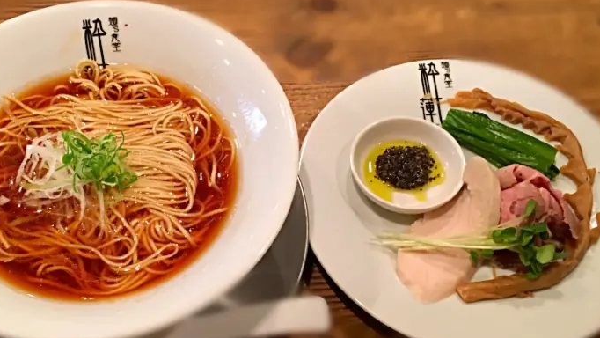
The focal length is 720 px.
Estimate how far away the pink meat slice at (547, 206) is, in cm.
45.2
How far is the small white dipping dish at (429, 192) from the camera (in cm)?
48.4
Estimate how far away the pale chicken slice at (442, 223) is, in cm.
44.3
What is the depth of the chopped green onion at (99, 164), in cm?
41.0
